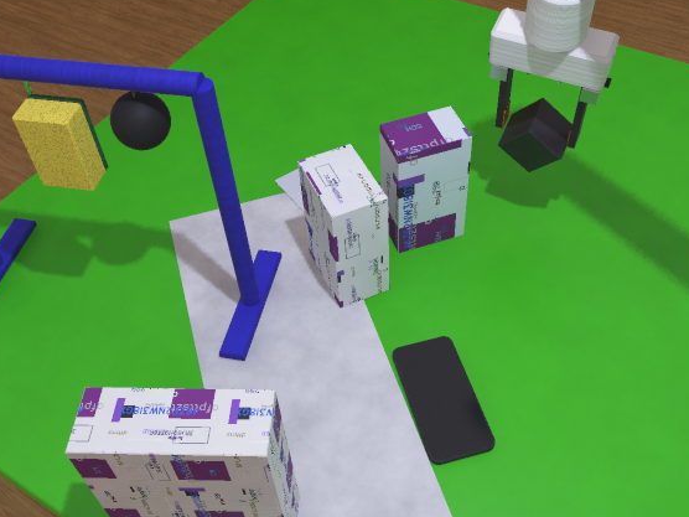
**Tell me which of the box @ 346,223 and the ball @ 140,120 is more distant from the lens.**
box

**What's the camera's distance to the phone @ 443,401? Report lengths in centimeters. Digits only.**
82.8

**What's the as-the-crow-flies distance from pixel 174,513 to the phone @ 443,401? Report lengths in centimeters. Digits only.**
30.4

